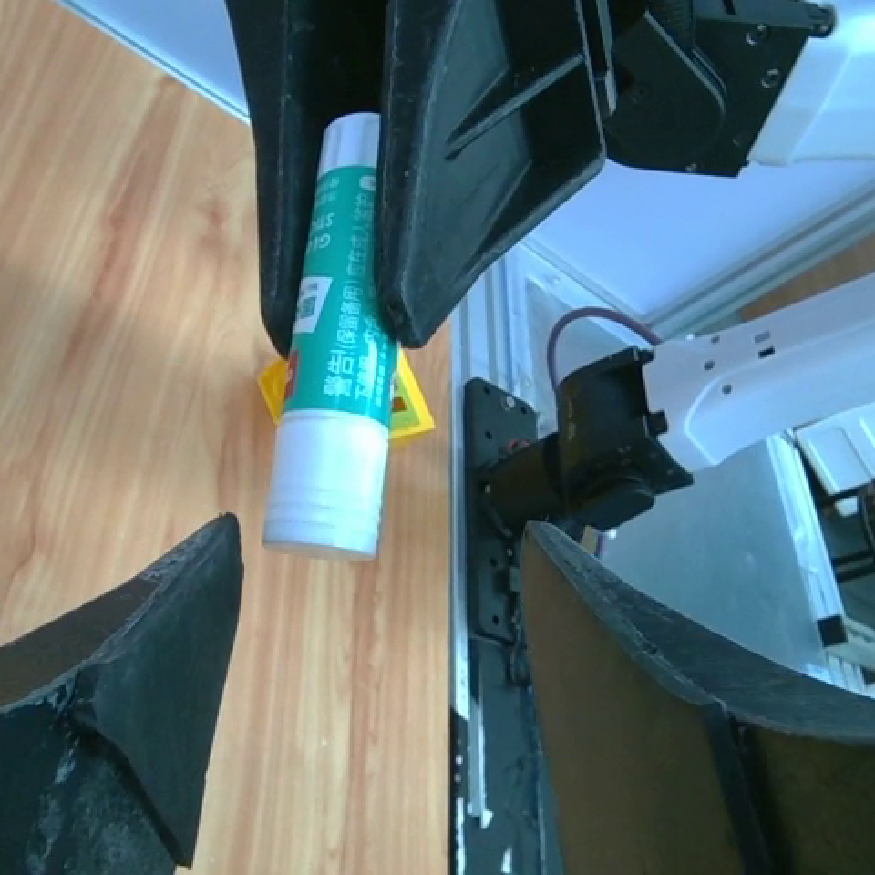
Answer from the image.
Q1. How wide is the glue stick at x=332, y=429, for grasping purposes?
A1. 0.017 meters.

